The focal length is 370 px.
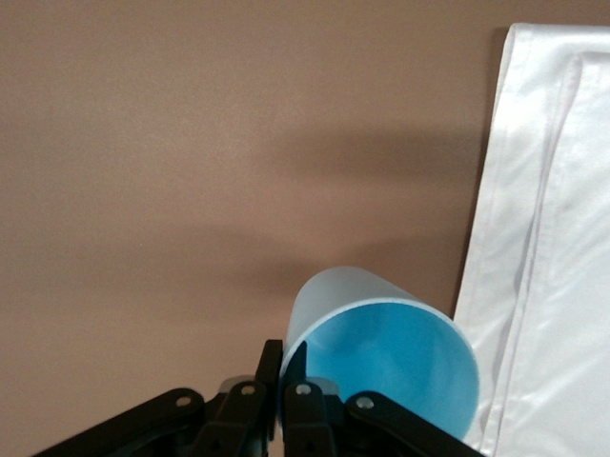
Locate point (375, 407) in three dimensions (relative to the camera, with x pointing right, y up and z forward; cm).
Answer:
(1.9, -5.1, 10.7)

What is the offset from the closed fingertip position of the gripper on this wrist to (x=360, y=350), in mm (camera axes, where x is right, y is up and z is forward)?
(42, -9, 58)

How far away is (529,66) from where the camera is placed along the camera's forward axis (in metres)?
0.235

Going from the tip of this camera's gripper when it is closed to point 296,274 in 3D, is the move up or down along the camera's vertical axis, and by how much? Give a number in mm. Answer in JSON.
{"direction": "up", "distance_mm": 31}

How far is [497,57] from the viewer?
23.7cm

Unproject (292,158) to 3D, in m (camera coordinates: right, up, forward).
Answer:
(-0.011, 0.051, 0.255)

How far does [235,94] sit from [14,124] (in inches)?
6.12

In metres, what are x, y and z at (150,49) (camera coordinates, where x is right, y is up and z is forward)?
(-0.104, 0.121, 0.240)

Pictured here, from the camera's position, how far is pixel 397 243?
0.876 ft

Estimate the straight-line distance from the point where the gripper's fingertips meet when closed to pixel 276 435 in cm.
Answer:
13.6

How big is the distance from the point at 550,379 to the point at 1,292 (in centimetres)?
43.2

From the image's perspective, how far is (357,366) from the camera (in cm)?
21.5

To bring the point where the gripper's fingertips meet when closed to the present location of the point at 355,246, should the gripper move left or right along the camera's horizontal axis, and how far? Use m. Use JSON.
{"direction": "right", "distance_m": 0.045}

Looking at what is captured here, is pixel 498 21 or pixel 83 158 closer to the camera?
pixel 498 21

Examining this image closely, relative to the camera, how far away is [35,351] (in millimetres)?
293

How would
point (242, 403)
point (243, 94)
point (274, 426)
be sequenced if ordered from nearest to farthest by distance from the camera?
point (242, 403)
point (274, 426)
point (243, 94)

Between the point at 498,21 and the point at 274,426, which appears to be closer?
the point at 274,426

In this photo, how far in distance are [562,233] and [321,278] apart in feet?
0.599

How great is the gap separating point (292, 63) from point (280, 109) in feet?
0.100

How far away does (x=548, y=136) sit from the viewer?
245mm

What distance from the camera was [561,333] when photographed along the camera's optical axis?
27.9cm

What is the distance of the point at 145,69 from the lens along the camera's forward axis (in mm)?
243

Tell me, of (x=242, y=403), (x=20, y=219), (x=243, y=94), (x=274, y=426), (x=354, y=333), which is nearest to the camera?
(x=242, y=403)

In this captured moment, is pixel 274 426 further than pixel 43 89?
No

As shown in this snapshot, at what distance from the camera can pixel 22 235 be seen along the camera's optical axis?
0.889 ft

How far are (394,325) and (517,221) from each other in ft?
0.412

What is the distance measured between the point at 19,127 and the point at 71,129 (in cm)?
3.6
